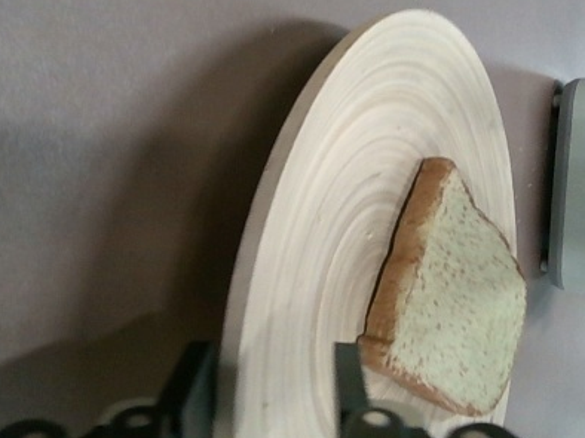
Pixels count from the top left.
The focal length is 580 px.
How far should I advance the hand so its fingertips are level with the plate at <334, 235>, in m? Still 0.080 meters.
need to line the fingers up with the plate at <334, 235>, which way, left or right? Confirmed: right.
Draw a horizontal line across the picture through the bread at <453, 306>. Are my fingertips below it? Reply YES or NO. YES.
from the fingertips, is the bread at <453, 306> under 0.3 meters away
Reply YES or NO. YES
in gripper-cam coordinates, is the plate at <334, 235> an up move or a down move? Move the hand up.
